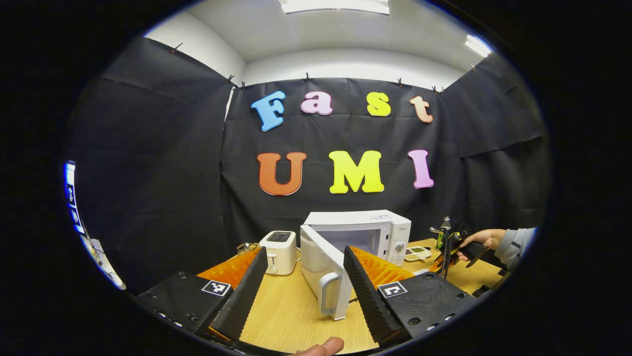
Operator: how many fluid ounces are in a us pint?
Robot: there are 16 us fluid ounces in a us pint.
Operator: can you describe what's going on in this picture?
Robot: it's a fisheye view over a wooden table, with a gripper's two jaws in front of some white kitchen appliances, including a microwave with its door open. behind them, colorful letters spelling "fast umi" hang on a black curtain. a person's hand is holding some dark equipment on the right.
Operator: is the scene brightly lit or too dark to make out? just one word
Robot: bright
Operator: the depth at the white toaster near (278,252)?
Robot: 0.480 meters
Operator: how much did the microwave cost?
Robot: there's no way to tell its price from the photo.
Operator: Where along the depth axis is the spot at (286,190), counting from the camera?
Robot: 0.929 meters
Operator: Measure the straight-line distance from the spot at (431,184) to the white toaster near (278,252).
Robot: 0.979 meters
